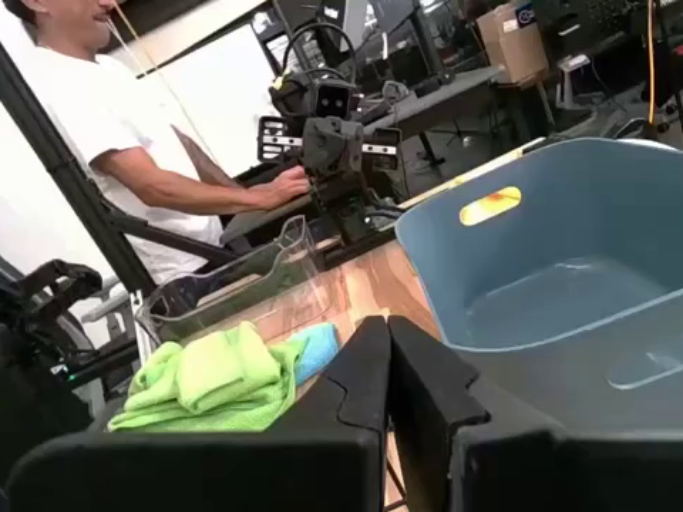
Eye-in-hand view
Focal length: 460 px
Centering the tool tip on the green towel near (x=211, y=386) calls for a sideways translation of 14.2 centimetres left.
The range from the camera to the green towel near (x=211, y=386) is 44.1 centimetres.
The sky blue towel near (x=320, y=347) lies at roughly 50.5 centimetres from the camera.
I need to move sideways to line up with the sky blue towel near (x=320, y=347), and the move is 4.1 centimetres left.
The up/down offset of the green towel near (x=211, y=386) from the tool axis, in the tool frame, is 21.5 centimetres down.
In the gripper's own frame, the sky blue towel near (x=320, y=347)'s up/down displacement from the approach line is 21.4 centimetres down.
